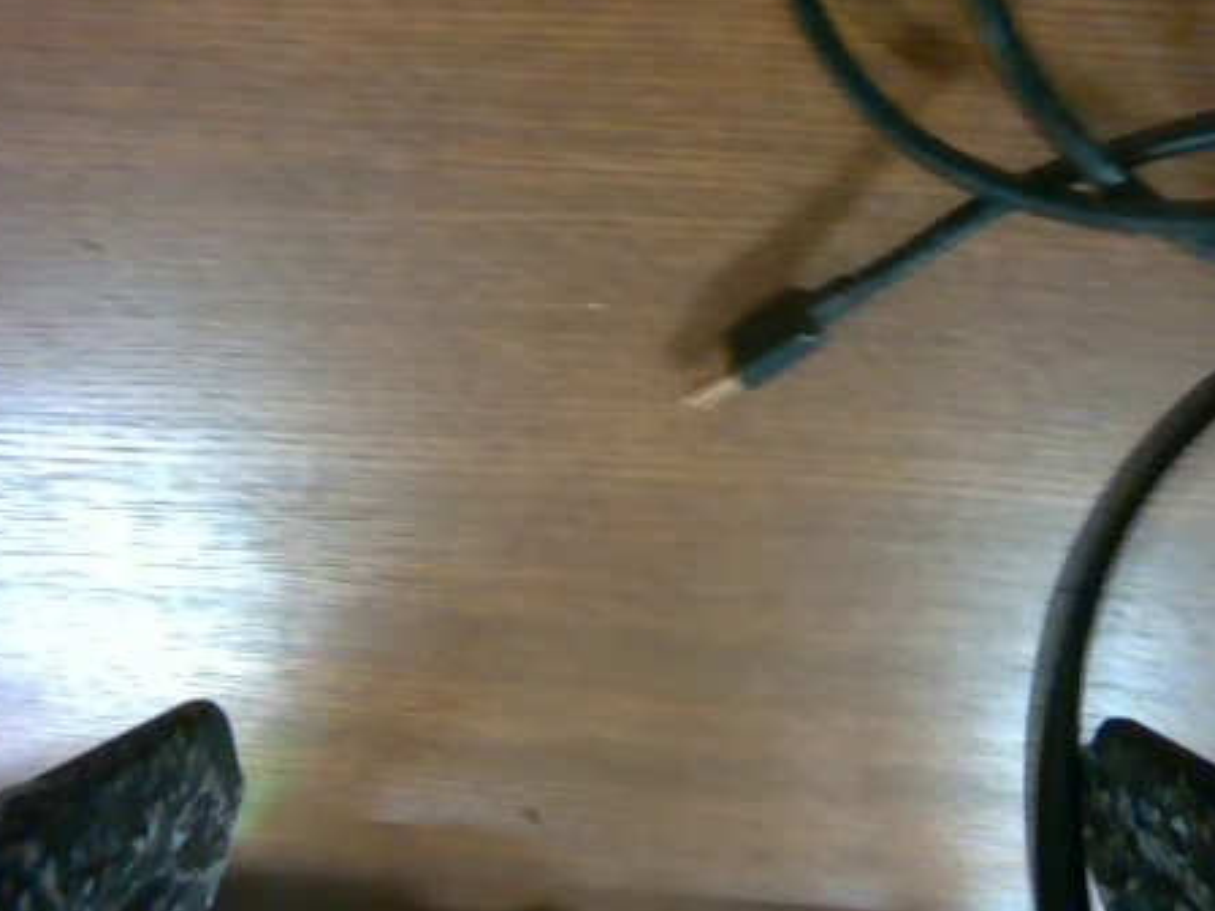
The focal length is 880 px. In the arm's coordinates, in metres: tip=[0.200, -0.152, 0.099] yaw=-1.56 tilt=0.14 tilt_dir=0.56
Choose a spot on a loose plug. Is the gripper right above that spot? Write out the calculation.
Loose plug: pixel (741, 364)
Spot straight below the gripper: (711, 433)
Gap right in the image: about 0.007 m
Gap up in the image: about 0.016 m
Image right, in the arm's axes = (cos(yaw), sin(yaw)) = (cos(-1.56), sin(-1.56)) = (0.011, -1.000)
Image up, in the arm's axes = (-sin(yaw), cos(yaw)) = (1.000, 0.011)
Move = gap right * image right + gap up * image up = 0.007 * (0.011, -1.000) + 0.016 * (1.000, 0.011) = (0.016, -0.007) m
Goal = tip + move = (0.200, -0.152) + (0.016, -0.007) = (0.216, -0.159) m
Distance to move = sqrt(0.016^2 + (-0.007)^2) = 0.017 m
Lined up (within 0.02 m)? 0.017 < 0.02, so yes
